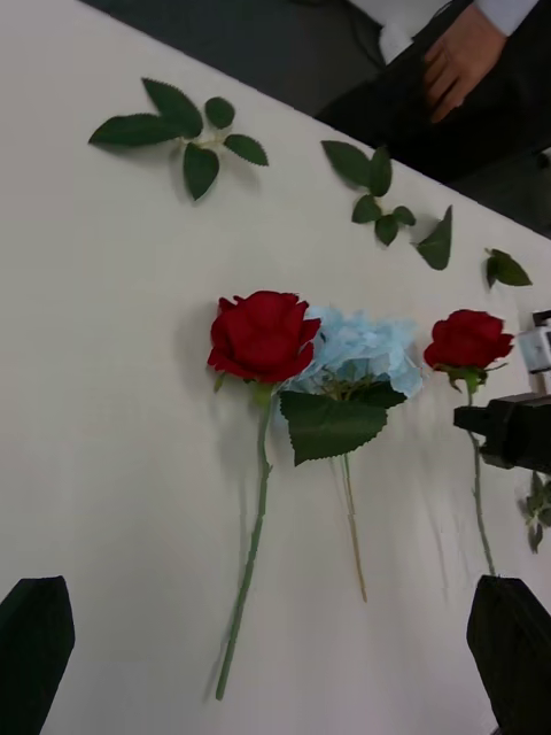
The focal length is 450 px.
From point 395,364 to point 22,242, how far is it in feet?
1.00

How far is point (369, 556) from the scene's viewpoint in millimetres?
448

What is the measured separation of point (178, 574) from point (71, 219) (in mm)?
267

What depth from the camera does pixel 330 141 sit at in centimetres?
51.7

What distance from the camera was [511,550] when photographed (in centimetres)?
62.4

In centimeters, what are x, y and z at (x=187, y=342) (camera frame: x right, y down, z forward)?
(-6.9, -2.0, 36.2)

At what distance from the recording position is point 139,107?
14.62 inches

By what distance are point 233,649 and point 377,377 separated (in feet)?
0.83

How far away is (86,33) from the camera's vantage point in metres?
0.35

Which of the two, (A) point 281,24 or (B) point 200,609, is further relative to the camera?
(A) point 281,24

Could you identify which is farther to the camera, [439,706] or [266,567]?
[439,706]

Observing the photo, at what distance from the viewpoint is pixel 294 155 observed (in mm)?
482

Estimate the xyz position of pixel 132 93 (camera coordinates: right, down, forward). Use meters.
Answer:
(-0.117, -0.228, 0.370)

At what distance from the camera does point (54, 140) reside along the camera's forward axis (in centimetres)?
32.2

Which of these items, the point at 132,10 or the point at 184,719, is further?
the point at 132,10

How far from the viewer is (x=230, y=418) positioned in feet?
1.23

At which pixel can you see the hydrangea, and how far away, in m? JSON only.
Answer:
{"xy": [363, 345], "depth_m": 0.372}

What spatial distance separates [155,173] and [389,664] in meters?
0.51
